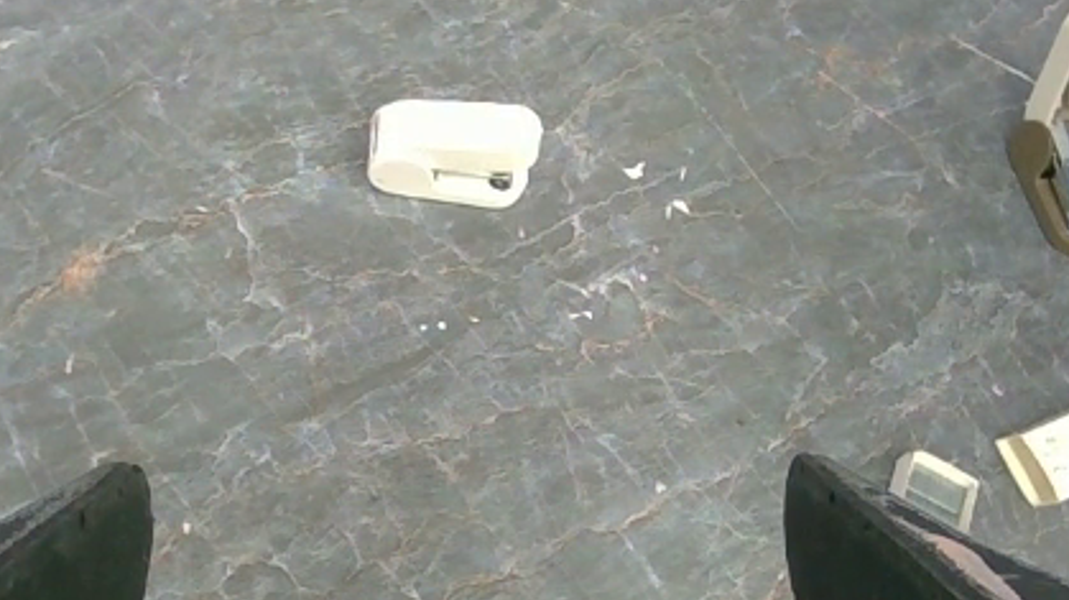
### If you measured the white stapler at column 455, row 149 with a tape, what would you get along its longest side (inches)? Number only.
2.5

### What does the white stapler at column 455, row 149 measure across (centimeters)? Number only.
4.1

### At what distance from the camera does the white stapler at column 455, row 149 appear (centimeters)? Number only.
42.5

